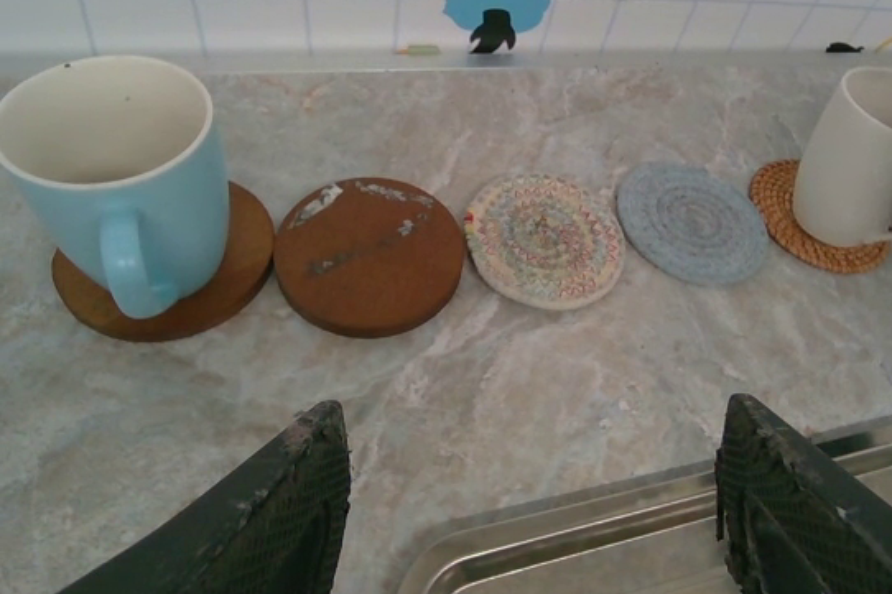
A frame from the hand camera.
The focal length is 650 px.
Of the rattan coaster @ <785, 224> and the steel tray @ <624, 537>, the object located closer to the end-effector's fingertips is the steel tray.
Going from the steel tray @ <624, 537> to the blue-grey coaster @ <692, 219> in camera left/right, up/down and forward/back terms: 0.068 meters to the right, 0.150 meters up and 0.141 meters forward.
